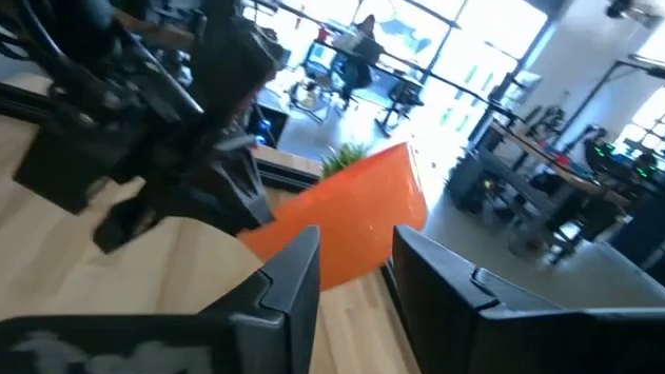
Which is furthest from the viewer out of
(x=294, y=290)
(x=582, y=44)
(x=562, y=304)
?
(x=582, y=44)

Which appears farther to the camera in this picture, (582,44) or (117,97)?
(582,44)

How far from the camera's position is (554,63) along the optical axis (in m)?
4.435

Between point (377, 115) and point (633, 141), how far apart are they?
3212 millimetres

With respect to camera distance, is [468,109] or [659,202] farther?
[468,109]

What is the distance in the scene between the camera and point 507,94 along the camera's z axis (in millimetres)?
4601

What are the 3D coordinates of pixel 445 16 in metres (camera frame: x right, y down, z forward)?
(1.522, -2.302, 4.578)

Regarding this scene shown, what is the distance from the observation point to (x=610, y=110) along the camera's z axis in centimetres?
407.9

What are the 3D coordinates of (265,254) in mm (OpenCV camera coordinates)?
(-35, 35, 179)

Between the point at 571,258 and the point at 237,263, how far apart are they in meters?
4.280

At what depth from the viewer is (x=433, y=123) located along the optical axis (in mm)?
5089

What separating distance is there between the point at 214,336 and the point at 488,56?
217.20 inches

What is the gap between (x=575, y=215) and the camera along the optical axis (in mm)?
3218

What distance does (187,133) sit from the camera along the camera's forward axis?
204mm

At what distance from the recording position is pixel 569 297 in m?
2.867

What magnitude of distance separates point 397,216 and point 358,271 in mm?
32

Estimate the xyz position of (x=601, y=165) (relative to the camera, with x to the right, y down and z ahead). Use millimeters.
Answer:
(2591, -203, 3259)

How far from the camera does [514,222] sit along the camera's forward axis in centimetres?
355.8

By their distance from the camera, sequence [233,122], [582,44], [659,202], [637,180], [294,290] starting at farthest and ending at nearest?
1. [582,44]
2. [659,202]
3. [637,180]
4. [233,122]
5. [294,290]

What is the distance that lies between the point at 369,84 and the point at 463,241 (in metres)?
2.738

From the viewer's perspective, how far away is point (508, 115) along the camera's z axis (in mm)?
4112

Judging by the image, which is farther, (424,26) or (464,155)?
(424,26)

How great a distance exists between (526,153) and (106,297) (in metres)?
4.025
